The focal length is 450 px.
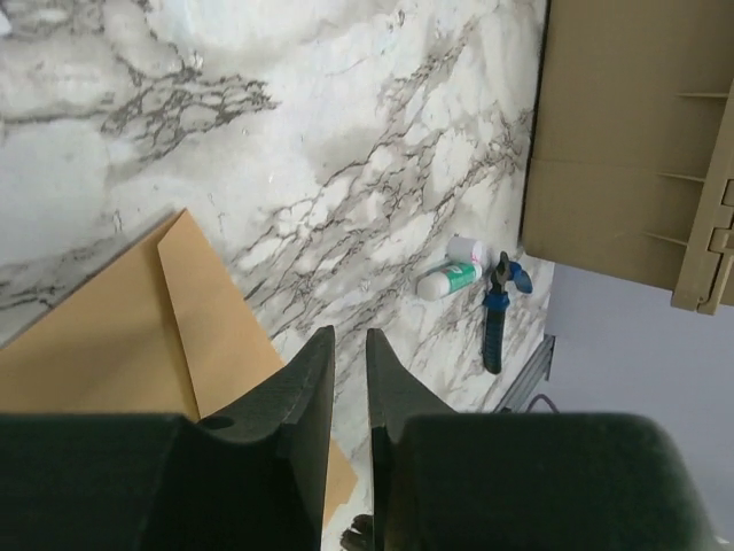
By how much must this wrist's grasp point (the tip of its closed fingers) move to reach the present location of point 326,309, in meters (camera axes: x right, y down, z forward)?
(-0.017, -0.004, 0.091)

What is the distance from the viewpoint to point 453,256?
0.351m

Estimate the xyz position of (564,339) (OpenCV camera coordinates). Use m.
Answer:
(0.331, 0.099, 0.764)

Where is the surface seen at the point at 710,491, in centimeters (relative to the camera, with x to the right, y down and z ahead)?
(53.8, 33.4, 70.4)

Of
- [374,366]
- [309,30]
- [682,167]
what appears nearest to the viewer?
[374,366]

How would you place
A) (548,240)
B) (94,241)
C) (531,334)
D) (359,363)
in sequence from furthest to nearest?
1. (531,334)
2. (548,240)
3. (359,363)
4. (94,241)

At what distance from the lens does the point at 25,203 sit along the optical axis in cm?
11.9

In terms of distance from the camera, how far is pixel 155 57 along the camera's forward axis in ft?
0.455

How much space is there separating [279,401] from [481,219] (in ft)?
1.114

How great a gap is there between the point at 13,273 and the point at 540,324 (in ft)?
2.276

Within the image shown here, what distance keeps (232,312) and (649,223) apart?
387mm

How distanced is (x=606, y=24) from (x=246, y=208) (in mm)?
377

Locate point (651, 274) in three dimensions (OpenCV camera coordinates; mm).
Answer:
(263, -6, 417)

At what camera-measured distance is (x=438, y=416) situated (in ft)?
0.112

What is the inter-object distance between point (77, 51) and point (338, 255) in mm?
142

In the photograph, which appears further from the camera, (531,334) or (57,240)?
(531,334)

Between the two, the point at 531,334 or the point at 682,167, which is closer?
the point at 682,167

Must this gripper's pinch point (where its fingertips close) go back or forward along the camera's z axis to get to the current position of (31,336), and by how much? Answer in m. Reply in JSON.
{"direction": "back", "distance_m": 0.022}

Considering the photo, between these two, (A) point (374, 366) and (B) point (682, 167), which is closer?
(A) point (374, 366)

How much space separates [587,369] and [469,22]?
63.9 cm

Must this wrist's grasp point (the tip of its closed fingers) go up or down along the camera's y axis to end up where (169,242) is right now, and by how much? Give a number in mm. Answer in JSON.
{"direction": "up", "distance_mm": 32}

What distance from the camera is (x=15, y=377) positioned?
12.5cm

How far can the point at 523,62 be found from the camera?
39.6cm

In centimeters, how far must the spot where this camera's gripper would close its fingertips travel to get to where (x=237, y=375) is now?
6.9

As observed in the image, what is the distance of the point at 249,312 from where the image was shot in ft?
0.622

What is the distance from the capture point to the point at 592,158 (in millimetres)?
422

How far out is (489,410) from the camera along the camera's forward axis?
1.849ft
